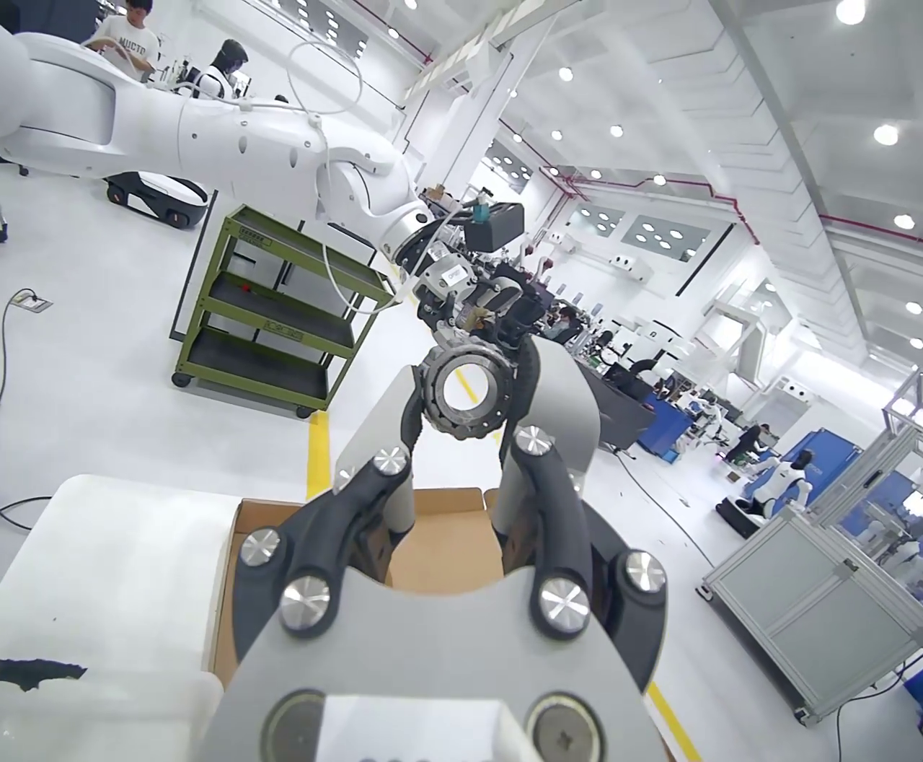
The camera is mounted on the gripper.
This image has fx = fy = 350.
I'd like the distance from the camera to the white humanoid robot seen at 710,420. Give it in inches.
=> 235.2 in
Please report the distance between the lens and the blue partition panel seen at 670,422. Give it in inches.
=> 161.2 in
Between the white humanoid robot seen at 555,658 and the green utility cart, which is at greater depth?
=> the green utility cart
